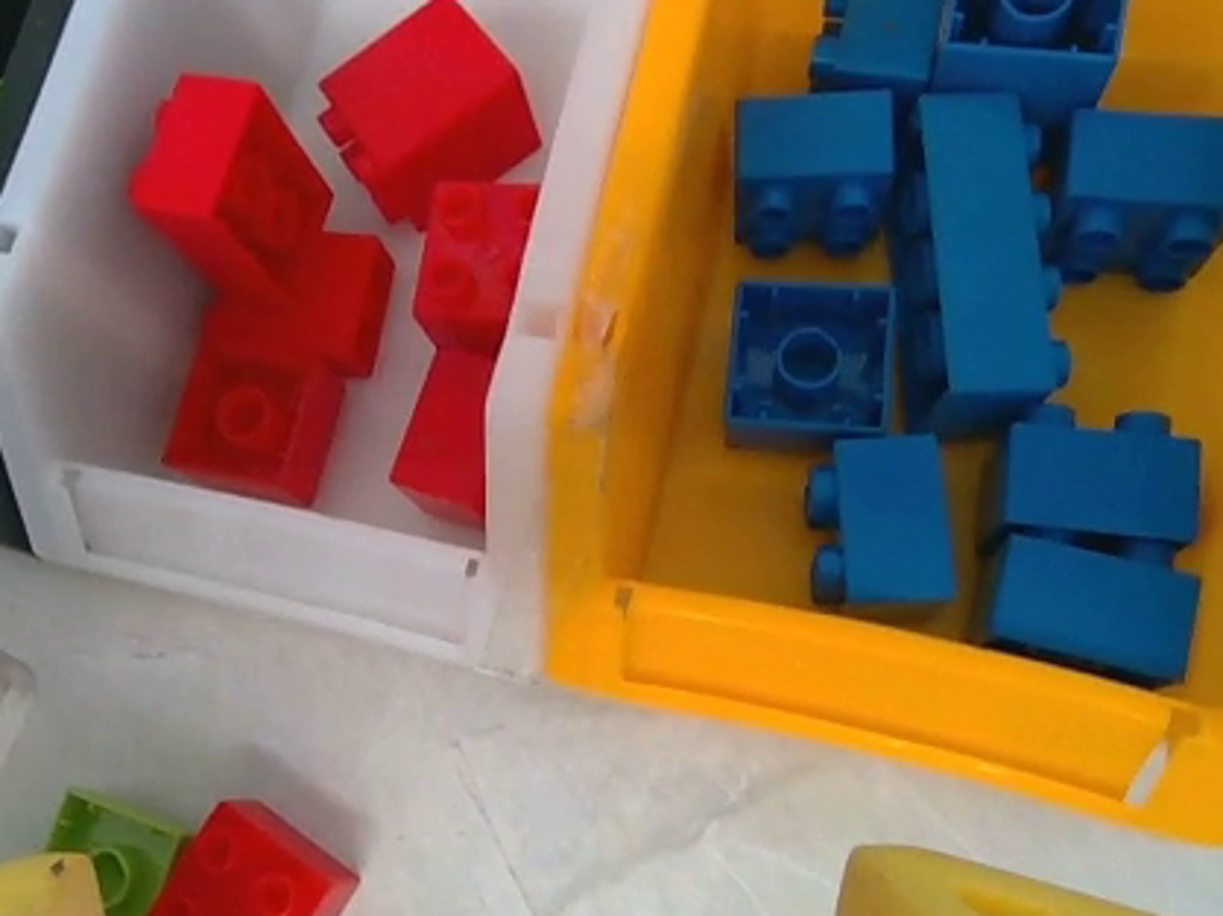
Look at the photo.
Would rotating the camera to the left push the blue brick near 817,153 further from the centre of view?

yes

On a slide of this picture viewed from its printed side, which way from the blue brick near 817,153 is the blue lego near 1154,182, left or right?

right

